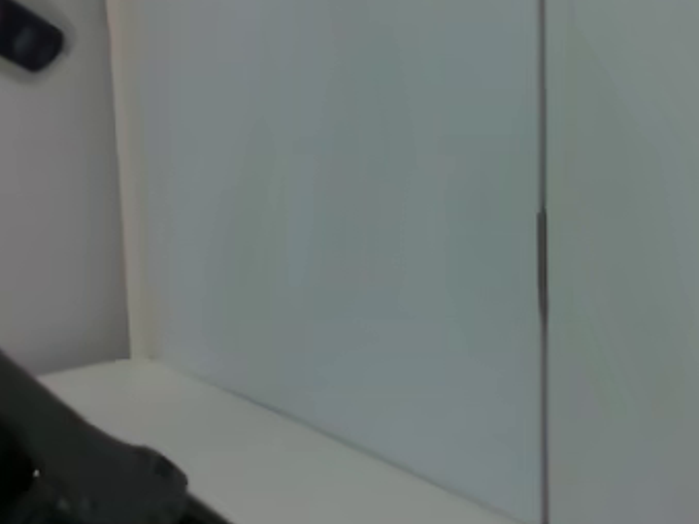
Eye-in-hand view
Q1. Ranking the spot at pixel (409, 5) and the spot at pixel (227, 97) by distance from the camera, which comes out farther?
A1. the spot at pixel (227, 97)

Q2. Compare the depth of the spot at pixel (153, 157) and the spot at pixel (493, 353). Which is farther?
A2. the spot at pixel (153, 157)

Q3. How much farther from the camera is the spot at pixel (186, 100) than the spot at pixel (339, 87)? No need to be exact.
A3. 12 cm

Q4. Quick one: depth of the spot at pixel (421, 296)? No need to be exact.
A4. 61 cm

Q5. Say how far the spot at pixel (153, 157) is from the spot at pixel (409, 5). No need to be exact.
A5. 27 cm

